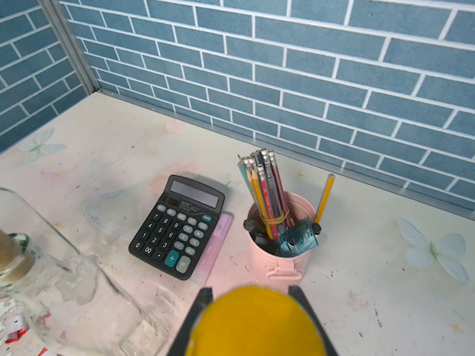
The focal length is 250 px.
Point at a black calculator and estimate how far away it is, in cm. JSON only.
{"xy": [168, 244], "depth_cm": 41.6}
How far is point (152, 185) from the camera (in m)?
0.522
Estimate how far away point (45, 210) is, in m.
0.489
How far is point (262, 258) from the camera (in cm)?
31.3
